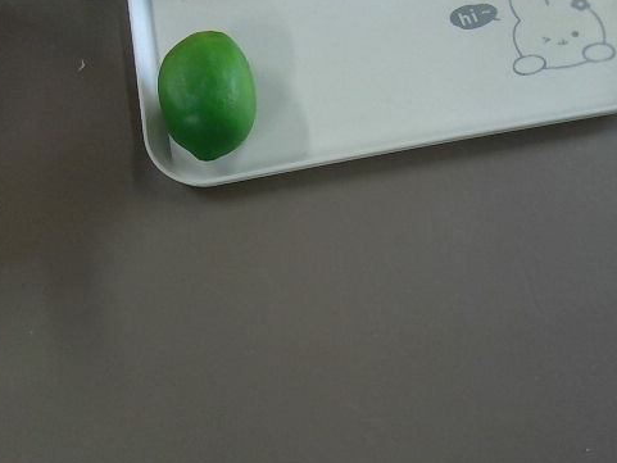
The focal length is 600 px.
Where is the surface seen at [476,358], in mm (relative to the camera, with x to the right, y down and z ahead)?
(89, 68, 316)

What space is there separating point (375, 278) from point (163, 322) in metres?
0.120

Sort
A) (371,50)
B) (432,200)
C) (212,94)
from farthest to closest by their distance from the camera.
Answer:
(371,50), (432,200), (212,94)

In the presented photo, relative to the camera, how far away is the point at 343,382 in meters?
0.317

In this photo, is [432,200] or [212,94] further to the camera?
[432,200]

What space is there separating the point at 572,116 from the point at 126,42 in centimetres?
26.8

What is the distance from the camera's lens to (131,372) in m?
0.324

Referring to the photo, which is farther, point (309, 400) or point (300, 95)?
point (300, 95)

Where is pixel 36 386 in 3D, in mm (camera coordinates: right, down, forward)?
(-149, 85, 326)

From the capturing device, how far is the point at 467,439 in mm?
307

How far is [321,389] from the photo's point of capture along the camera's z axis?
317 mm

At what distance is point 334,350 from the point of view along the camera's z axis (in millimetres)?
321

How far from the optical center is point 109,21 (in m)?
0.377

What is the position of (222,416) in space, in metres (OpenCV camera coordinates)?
(-0.046, 0.099, 0.316)

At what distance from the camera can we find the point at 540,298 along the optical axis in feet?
1.055

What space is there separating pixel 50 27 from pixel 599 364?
378 millimetres

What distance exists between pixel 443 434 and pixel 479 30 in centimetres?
23.4

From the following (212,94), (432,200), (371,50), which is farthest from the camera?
(371,50)

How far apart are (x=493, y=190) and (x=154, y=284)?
198 mm

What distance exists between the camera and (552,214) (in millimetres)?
332

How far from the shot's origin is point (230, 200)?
34.5cm

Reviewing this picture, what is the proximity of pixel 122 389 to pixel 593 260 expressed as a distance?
26.5 cm
